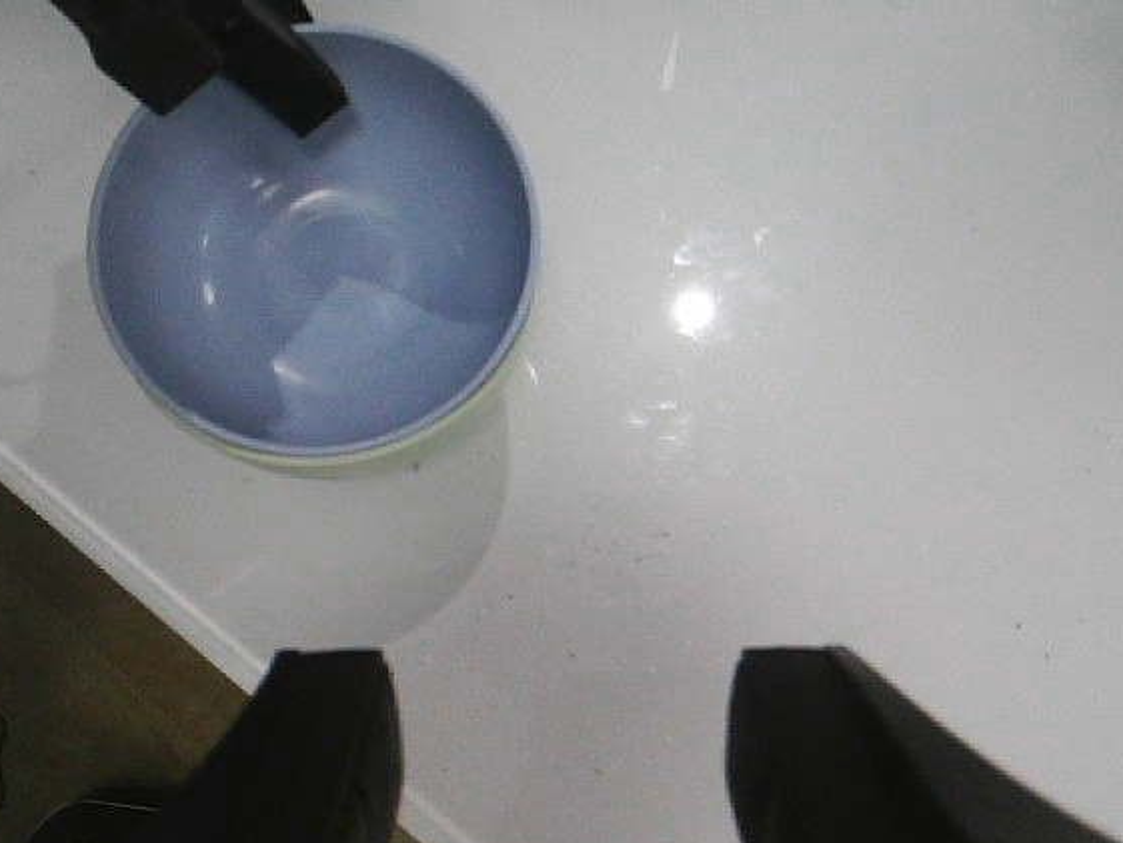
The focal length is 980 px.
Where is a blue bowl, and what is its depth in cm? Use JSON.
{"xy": [317, 295], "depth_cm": 35.7}
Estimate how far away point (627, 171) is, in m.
0.41
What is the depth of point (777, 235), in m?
0.40
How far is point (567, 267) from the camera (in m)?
0.39
